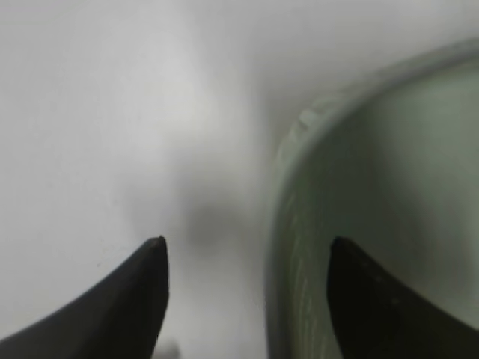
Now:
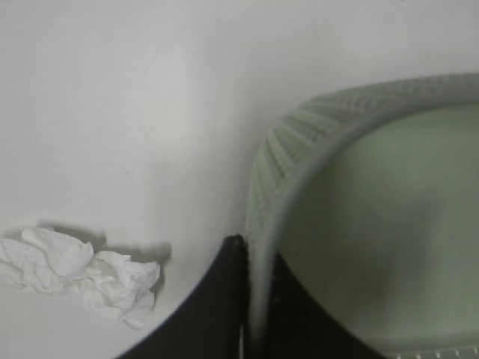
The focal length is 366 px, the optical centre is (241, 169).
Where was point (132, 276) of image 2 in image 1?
out of view
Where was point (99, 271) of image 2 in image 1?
out of view
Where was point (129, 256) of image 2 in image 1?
out of view
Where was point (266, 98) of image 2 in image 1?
[257, 134]
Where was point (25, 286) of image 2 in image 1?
out of view
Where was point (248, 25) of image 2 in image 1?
[208, 41]
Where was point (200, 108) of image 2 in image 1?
[172, 167]
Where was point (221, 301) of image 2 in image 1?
on the gripper
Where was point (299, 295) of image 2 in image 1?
on the gripper
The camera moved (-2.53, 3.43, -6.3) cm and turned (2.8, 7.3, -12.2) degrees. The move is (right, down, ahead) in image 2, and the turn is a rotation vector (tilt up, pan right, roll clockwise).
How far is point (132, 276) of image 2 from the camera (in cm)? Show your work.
Same point in image 1: out of view, so can't triangulate
Depth ~ 20.9 cm
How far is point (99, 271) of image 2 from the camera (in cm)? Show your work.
Same point in image 1: out of view, so can't triangulate
Depth ~ 21.5 cm
